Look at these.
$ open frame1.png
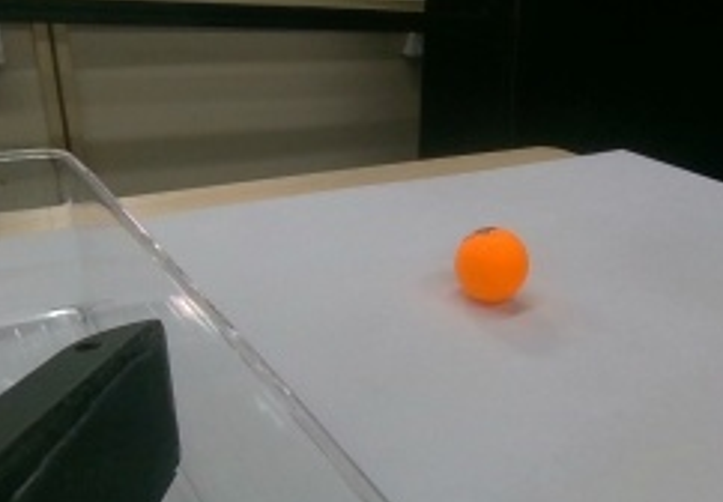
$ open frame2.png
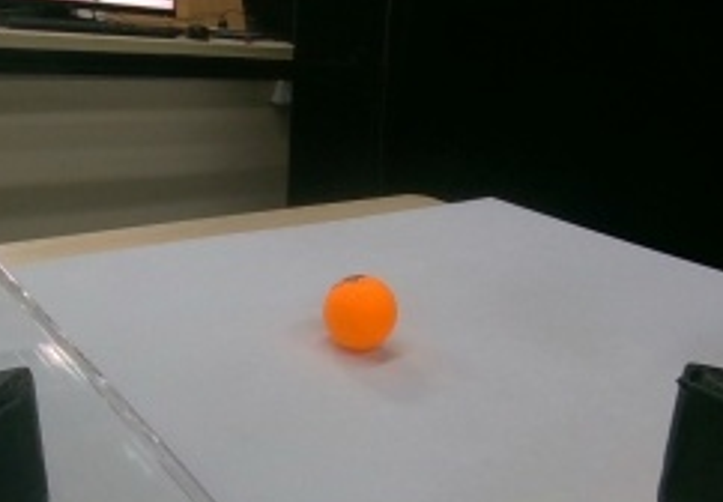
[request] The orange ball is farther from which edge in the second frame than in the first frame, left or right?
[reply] Right.
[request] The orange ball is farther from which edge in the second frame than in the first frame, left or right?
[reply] Right.
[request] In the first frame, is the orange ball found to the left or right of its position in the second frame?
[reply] Right.
